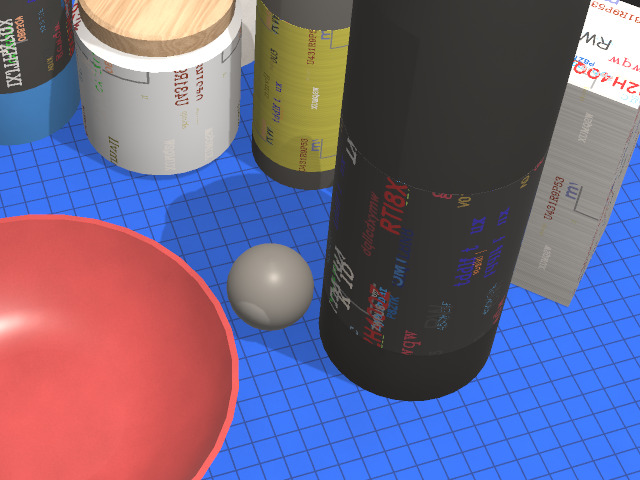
### Estimate depth: the ball at (270, 286). I need it in cm. Round it.
66

### Let me check the distance from the surface at (482, 342) to the ball at (270, 286). I need it in cm. Round it.
10

### How far does the surface at (400, 293) lie from the point of view of this shot? I need it in cm. Round it.
60

### Along the viewing direction, how far away is the surface at (614, 267)? I need it in cm. Round it.
73

### Give the depth of the surface at (149, 342) relative to the camera. I need it in cm. Round it.
66

### Estimate how far the surface at (317, 106) lies from the surface at (400, 293) in the physical scene. I need it in cm. Round it.
13

### camera to the surface at (317, 106) distance pls
I need it in cm. Round it.
70

